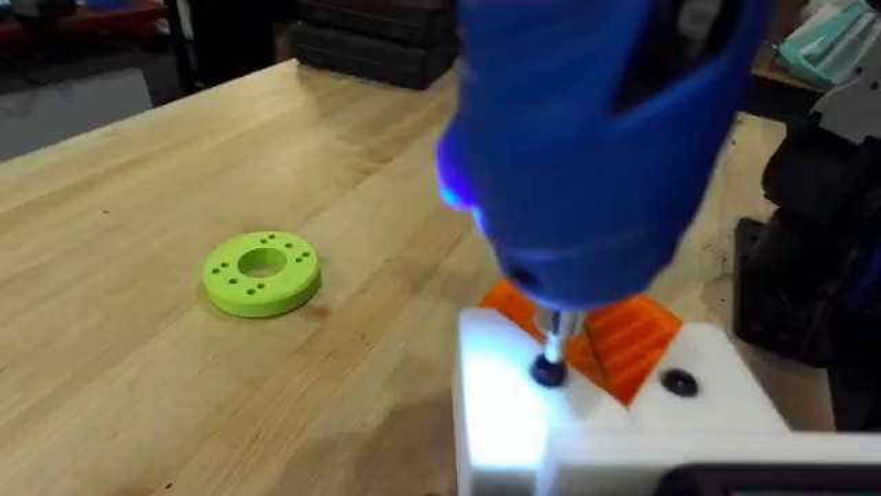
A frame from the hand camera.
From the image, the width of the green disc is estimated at 8.6 cm.
